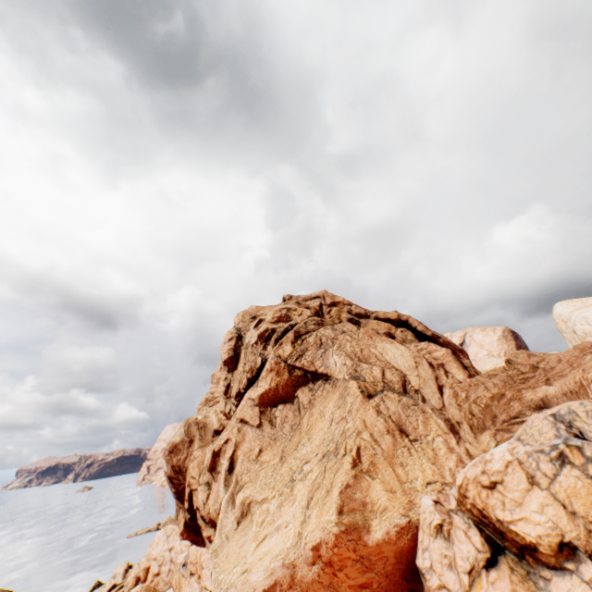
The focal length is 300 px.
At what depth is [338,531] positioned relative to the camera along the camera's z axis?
1512 centimetres

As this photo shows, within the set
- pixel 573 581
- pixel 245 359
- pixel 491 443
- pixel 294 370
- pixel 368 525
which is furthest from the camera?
pixel 245 359

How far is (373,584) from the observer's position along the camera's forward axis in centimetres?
1520

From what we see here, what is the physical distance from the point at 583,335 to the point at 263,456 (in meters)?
31.1

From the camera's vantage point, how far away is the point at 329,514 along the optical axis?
15734 mm

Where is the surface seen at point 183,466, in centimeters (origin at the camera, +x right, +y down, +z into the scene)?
(-1389, 2110, 3659)

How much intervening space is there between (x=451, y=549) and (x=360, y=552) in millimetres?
4415

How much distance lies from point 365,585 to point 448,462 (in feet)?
27.0

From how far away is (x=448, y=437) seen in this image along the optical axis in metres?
20.5

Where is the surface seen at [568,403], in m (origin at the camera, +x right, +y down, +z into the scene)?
(15.19, 6.01, 16.50)

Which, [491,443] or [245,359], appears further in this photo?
[245,359]

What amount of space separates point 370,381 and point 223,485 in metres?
13.2

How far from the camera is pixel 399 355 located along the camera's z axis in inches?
1061

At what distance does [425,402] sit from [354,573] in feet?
40.5

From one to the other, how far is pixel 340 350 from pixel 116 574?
52.7m

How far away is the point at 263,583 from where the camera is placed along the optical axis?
48.7ft

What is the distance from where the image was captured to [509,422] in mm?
19984

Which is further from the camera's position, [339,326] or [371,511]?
[339,326]

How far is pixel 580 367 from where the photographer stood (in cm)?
1814

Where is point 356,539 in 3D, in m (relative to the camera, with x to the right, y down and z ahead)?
(3.13, 12.59, 15.29)

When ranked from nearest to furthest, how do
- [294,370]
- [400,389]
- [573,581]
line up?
[573,581] → [400,389] → [294,370]

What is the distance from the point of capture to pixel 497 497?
45.8 ft
